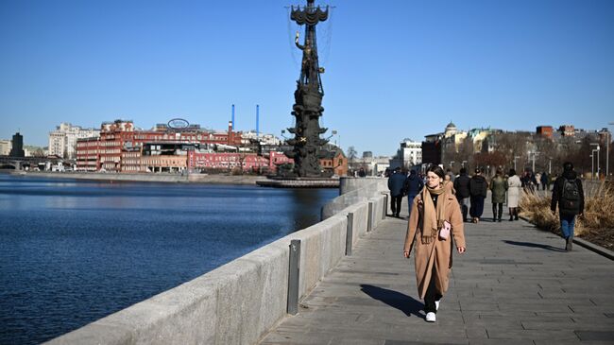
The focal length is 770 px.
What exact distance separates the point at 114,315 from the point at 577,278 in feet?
31.3

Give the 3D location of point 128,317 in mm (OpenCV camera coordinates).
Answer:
(-1006, 816, 4336)

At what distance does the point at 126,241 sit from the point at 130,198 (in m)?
48.5

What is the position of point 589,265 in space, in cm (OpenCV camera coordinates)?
(511, 167, 1386)

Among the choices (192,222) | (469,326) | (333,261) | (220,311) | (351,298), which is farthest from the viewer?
(192,222)

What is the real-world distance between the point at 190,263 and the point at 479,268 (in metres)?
13.1

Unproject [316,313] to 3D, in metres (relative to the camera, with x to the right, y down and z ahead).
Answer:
(0.12, 1.66, 9.05)

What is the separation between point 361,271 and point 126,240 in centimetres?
2147

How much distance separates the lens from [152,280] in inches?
807

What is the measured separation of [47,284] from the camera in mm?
19641

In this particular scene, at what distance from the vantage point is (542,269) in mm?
13273

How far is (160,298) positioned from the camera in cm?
502

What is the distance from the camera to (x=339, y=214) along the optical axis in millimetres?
14820

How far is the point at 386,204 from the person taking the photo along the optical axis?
27.5 metres

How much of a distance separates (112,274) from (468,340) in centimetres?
1561

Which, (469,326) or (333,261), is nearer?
(469,326)

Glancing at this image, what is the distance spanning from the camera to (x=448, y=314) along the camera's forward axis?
9164mm

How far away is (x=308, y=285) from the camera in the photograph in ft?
33.9

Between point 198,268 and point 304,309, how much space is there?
1421cm

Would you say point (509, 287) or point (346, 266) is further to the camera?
point (346, 266)

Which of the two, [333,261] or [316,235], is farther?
[333,261]

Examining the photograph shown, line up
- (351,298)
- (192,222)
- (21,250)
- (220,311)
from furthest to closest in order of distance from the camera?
(192,222)
(21,250)
(351,298)
(220,311)

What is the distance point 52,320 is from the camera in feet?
49.1
